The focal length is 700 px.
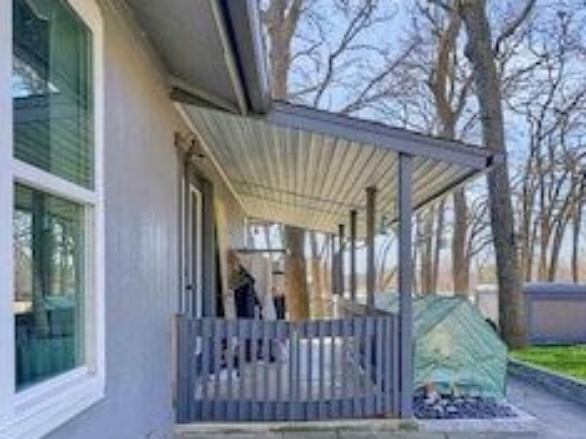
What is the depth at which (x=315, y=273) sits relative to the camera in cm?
2489

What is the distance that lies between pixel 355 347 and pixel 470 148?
1858mm

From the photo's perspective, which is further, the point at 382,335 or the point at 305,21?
the point at 305,21

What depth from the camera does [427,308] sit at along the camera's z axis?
648 cm

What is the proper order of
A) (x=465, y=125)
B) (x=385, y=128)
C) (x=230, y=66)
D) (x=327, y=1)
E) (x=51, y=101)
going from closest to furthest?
1. (x=51, y=101)
2. (x=230, y=66)
3. (x=385, y=128)
4. (x=327, y=1)
5. (x=465, y=125)

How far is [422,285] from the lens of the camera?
27562 mm

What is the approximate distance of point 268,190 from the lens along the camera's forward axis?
10.4m

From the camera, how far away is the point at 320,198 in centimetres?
1030

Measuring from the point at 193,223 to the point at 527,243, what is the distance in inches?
718

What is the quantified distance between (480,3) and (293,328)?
7232mm

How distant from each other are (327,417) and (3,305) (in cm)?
354

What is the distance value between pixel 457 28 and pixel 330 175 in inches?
285

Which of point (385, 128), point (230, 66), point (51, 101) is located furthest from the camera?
point (385, 128)

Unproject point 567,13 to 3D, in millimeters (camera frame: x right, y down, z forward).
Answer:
(5988, -4418, 14854)

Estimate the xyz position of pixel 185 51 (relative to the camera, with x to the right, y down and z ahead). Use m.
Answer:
(-0.63, -1.04, 4.65)

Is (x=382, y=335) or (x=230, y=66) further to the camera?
(x=382, y=335)

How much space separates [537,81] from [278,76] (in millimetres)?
9671

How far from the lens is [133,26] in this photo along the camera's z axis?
14.2 feet

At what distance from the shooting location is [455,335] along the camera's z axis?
633cm

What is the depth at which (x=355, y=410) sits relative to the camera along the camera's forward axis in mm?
5478

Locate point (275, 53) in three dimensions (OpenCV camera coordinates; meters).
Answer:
(-0.21, -2.93, 13.04)

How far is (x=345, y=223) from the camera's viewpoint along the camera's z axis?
1279 cm
